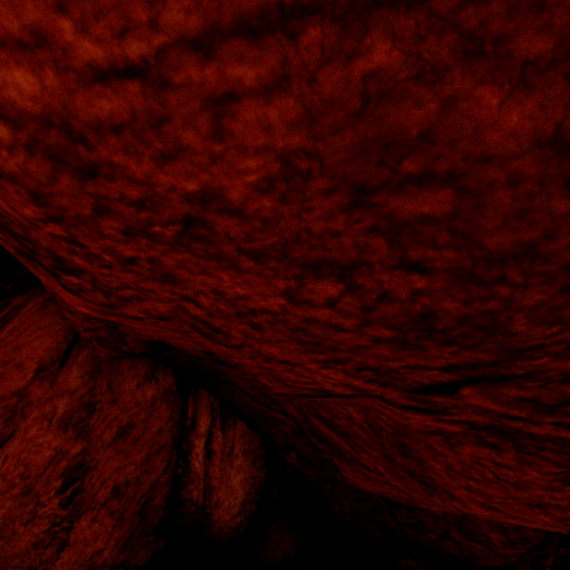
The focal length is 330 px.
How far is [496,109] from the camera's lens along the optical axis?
2.95ft

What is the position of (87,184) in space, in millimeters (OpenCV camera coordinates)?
(-754, -388, 1276)

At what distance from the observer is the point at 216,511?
256 inches

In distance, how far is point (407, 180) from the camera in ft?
3.49

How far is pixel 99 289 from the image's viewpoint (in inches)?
73.5

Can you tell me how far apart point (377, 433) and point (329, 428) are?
683 millimetres

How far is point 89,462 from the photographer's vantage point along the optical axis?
5644 millimetres

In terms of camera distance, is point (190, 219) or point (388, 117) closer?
point (388, 117)

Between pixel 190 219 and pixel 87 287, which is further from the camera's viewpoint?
pixel 87 287

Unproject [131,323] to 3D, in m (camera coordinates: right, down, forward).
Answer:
(-1.01, 0.25, 2.22)

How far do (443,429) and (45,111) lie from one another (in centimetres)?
278

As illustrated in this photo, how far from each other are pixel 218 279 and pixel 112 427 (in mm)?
5600

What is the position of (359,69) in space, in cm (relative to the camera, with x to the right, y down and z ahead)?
(21, -61, 89)

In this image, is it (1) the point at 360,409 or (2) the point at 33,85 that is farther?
(1) the point at 360,409

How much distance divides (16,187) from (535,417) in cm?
281

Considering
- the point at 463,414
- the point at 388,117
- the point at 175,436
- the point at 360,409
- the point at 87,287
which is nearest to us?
the point at 388,117

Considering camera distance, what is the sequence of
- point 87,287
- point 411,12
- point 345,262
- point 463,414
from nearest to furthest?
point 411,12 < point 345,262 < point 87,287 < point 463,414

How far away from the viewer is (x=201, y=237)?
138 cm

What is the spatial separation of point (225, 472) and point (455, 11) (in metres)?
7.39

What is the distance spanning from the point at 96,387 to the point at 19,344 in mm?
1366

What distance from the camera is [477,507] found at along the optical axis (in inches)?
112

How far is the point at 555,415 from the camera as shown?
1.78 metres

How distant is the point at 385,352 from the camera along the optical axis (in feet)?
5.41
